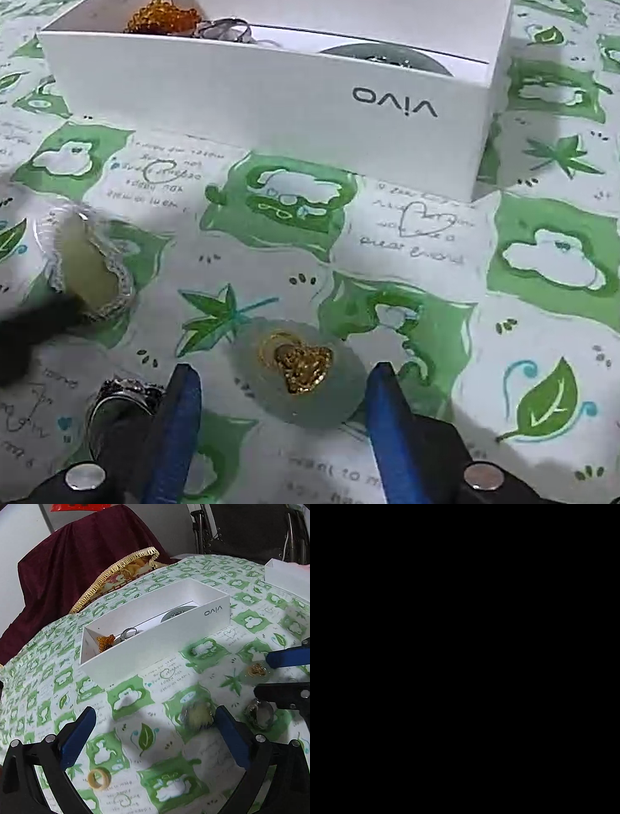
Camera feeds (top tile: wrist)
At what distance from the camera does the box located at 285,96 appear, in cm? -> 16.4 cm
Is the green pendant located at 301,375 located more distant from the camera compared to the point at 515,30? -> No
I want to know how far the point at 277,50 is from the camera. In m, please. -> 0.150 m
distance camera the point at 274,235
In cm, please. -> 16.1 cm
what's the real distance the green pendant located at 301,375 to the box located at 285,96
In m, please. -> 0.089 m
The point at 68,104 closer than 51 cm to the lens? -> Yes
